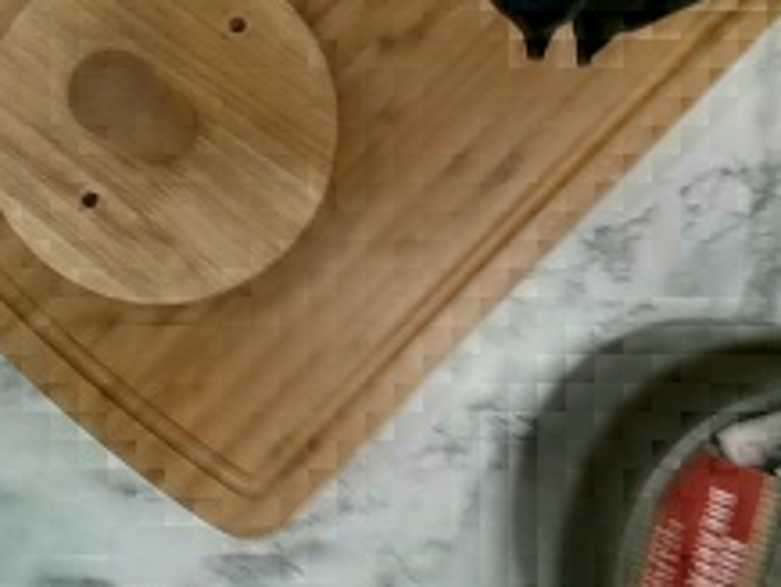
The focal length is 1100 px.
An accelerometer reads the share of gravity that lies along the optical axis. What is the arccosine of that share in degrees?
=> 1°.
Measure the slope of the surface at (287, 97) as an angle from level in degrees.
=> 0°.
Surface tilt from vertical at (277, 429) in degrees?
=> 89°.
